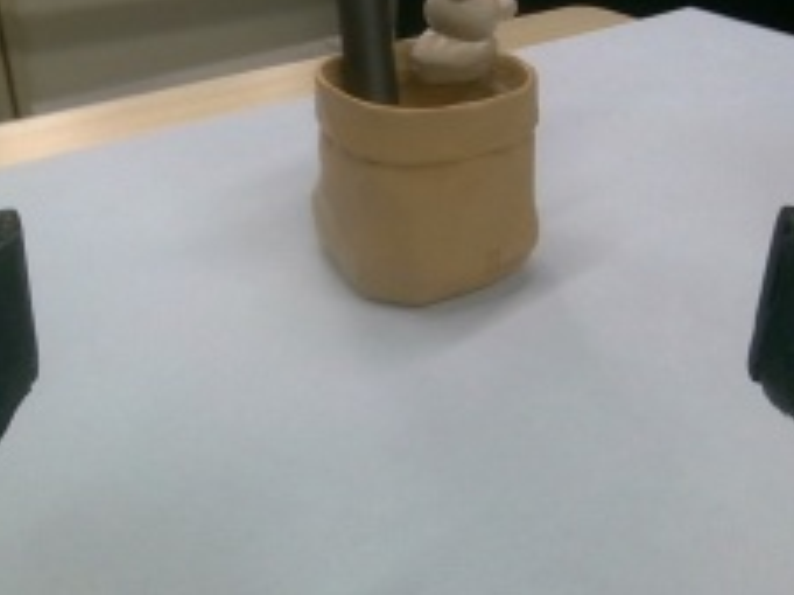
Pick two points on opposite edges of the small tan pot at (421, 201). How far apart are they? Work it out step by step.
Physical size ≈ 8.4 cm
Edges: (424, 85), (424, 302)
Size in pixels = 302 - 85 = 217 px
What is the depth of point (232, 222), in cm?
31.9
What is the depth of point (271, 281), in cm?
28.2
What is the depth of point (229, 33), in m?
1.622
